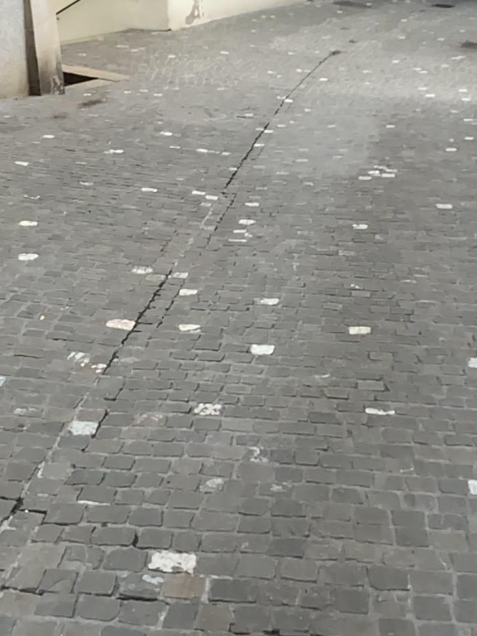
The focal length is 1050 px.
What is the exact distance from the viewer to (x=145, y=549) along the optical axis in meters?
2.85

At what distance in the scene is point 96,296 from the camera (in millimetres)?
4729

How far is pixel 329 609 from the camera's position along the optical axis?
103 inches

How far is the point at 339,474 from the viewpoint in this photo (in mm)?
3283

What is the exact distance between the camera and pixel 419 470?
333 centimetres

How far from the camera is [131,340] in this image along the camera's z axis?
169 inches

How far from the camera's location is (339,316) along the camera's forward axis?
4.68m

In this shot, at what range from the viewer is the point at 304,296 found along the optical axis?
4886 mm
